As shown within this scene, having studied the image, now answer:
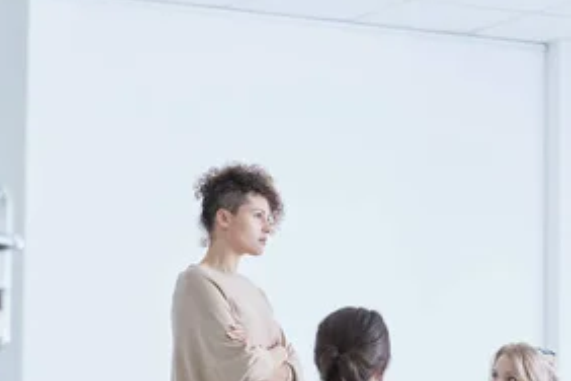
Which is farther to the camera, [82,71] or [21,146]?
[82,71]

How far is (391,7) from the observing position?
26.0 ft

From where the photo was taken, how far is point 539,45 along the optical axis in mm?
8683

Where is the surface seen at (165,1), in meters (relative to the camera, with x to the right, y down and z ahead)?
(-0.49, -0.76, 7.76)

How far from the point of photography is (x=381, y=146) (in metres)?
8.22

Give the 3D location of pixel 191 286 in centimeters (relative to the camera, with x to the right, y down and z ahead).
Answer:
(-25, 26, 509)

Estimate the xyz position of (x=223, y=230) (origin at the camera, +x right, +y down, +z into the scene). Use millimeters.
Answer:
(-169, 108, 5246)

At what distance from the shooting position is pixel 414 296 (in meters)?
8.22

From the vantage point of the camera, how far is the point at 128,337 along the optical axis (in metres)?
7.54

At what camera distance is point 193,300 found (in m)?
5.08

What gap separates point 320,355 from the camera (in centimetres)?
456

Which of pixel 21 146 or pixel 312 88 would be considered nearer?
pixel 21 146

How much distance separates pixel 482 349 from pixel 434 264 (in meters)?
0.44

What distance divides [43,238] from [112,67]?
2.41 ft

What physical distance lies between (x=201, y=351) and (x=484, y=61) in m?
3.78

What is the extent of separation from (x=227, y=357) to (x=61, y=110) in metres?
2.67

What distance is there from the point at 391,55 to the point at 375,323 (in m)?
3.83

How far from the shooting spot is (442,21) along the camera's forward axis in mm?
8210

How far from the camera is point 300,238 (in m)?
7.96

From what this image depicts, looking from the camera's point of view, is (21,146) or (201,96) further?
(201,96)

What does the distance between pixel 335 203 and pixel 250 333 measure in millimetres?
3000
